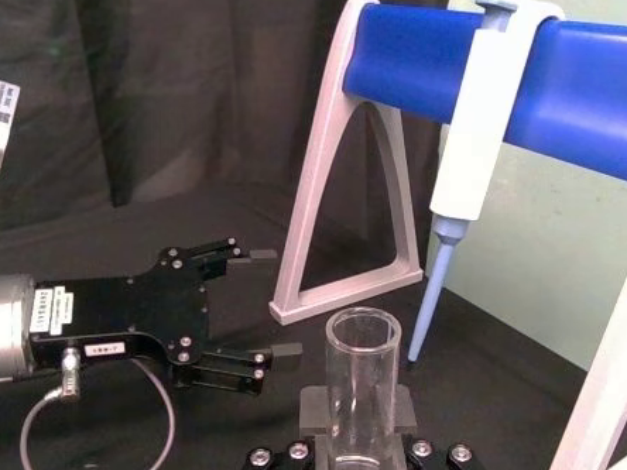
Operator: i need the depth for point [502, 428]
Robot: Somewhere near 15.7 inches.
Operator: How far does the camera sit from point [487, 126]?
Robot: Close to 11.7 inches.
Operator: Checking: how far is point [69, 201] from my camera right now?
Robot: Point [69, 201] sits about 27.8 inches away.
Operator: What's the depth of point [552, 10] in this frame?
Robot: 11.5 inches or so.
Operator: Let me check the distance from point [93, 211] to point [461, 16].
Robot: 21.7 inches
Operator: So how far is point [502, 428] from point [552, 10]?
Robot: 11.0 inches or so.
